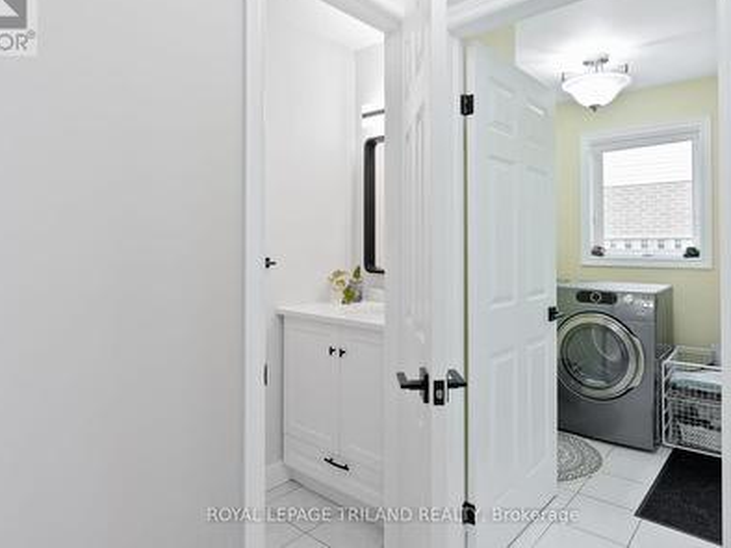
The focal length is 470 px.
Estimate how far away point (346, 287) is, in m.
2.918
